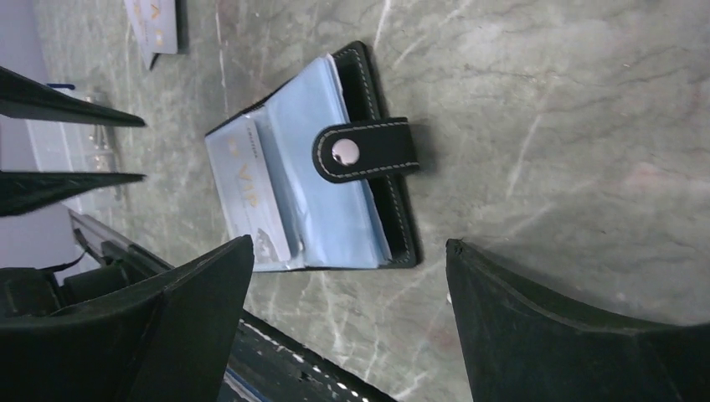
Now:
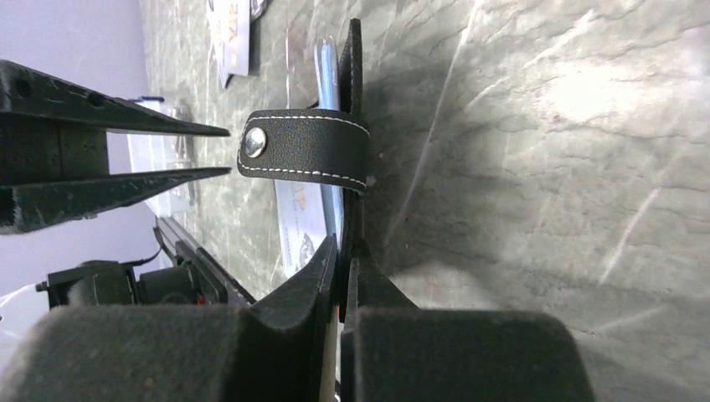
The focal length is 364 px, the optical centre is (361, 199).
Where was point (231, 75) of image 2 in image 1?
[156, 55]
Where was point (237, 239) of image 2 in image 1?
[176, 226]
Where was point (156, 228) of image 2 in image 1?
[78, 230]
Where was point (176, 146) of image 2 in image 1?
[94, 138]
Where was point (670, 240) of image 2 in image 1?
[551, 152]
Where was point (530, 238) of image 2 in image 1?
[453, 169]
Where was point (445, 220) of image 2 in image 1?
hidden
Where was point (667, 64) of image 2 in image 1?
[539, 17]
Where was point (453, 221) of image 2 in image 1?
hidden
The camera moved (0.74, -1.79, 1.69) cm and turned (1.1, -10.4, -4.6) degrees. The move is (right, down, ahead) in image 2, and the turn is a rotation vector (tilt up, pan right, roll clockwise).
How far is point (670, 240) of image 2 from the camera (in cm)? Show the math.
Same point in image 1: (551, 152)
Lens distortion: small
With the camera's turn undone = (551, 152) rotated by (-1.1, 10.4, 4.6) degrees = (648, 174)
Disparity in y = 174 - 240 = -66 px
Pixels from centre = 174 - 199 = -25 px
Depth = (focal length × move down - pixels from centre × move ahead) / disparity = (364 × (-1.79) - (-25) × 1.69) / (-66) = (-651.56 - (-42.25)) / (-66) = -609.31 / (-66) = 9.2 cm
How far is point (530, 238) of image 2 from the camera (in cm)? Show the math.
Same point in image 1: (453, 169)
Lens distortion: small
With the camera's turn undone = (453, 169) rotated by (-1.1, 10.4, 4.6) degrees = (529, 185)
Disparity in y = 185 - 238 = -53 px
Pixels from centre = 185 - 199 = -14 px
Depth = (focal length × move down - pixels from centre × move ahead) / disparity = (364 × (-1.79) - (-14) × 1.69) / (-53) = (-651.56 - (-23.66)) / (-53) = -627.9 / (-53) = 11.8 cm
